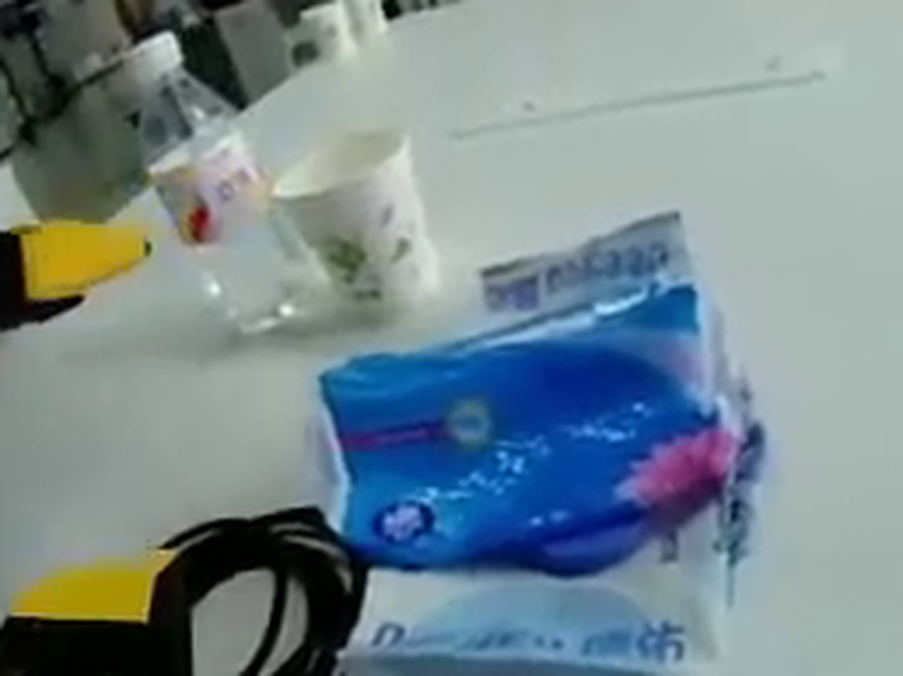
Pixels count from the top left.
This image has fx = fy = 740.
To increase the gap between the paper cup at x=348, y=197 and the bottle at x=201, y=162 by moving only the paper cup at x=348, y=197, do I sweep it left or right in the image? right
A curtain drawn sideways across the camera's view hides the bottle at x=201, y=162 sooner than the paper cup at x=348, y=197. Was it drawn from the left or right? left
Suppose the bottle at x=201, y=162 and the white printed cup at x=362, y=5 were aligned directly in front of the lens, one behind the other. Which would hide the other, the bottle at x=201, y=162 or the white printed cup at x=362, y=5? the bottle
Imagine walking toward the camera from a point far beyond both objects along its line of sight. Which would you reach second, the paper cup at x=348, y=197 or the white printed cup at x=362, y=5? the paper cup
